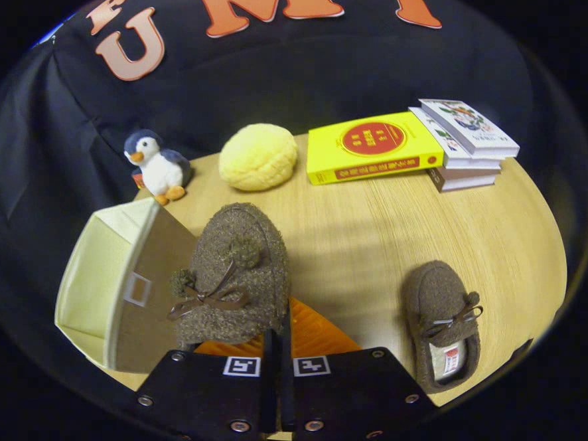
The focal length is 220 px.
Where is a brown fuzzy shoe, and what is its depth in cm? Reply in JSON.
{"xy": [235, 275], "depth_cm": 12.3}
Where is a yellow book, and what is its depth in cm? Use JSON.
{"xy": [371, 148], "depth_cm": 36.7}
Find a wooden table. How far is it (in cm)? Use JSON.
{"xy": [364, 228], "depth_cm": 32.3}
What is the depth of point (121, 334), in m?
0.142
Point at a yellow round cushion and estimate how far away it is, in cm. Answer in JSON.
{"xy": [257, 156], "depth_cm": 37.6}
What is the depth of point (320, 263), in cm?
31.1
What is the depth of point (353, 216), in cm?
34.2
